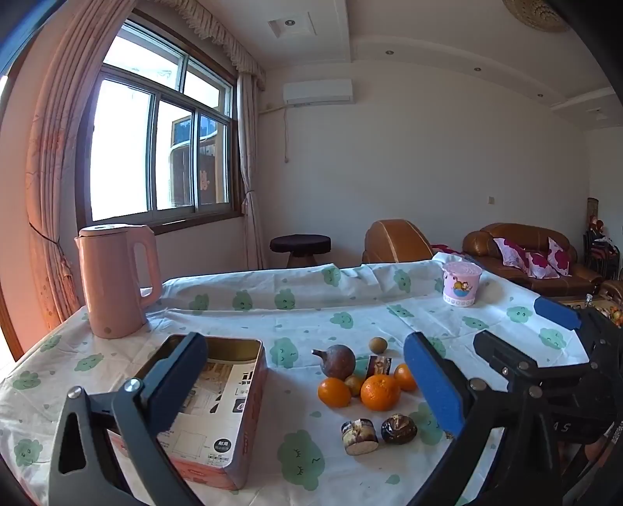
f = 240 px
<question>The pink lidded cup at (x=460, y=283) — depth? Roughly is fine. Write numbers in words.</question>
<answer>Forty-five centimetres</answer>
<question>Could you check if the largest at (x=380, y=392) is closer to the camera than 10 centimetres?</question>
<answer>No</answer>
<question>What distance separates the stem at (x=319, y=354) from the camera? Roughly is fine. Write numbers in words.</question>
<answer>Twenty-nine centimetres</answer>
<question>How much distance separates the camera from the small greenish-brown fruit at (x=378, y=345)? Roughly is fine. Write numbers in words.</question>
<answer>Thirty-four centimetres</answer>
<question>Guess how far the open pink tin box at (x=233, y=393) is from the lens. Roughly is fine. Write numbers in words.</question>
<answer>Twenty-six centimetres</answer>
